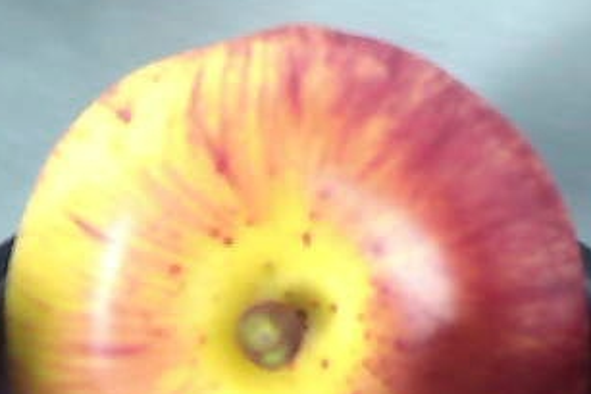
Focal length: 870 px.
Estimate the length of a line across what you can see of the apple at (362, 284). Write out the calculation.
True size ≈ 6.7 cm
Endpoints: (8, 284), (584, 284)
Apparent size = 584 - 8 = 576 px
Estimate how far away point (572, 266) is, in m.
0.101
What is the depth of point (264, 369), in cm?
9.0
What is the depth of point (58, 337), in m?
0.094
